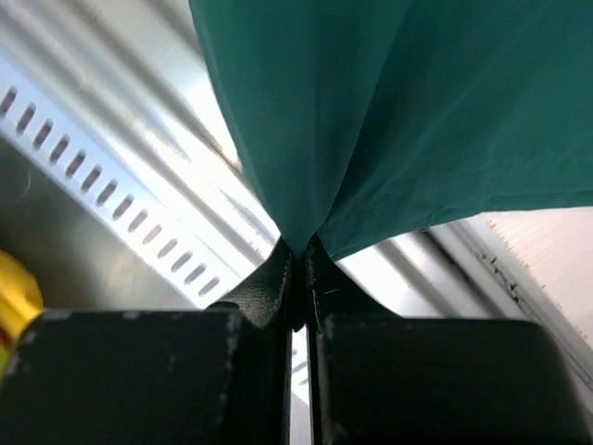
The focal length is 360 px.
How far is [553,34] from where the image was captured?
14.7 cm

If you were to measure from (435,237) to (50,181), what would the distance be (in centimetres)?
23.0

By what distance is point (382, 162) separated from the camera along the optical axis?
158mm

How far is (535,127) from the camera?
161 millimetres

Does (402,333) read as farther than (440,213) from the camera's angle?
No

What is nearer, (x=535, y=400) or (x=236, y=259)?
(x=535, y=400)

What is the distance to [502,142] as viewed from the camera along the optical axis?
16.4 centimetres

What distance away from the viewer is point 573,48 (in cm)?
14.8

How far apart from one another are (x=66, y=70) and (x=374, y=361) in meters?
0.22

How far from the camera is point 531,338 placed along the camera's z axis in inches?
1.30

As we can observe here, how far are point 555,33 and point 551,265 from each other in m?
0.12

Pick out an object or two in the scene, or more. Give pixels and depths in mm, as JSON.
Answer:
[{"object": "metal rail", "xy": [139, 120], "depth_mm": 195}]

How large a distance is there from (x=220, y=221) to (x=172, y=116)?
0.203 ft

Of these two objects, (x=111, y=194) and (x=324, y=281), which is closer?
(x=324, y=281)

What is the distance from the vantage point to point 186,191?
208mm

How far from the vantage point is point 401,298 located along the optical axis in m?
0.22

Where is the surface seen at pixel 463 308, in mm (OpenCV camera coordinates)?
(100, 49, 213)

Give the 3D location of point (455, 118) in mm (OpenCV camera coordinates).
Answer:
(72, -48, 161)
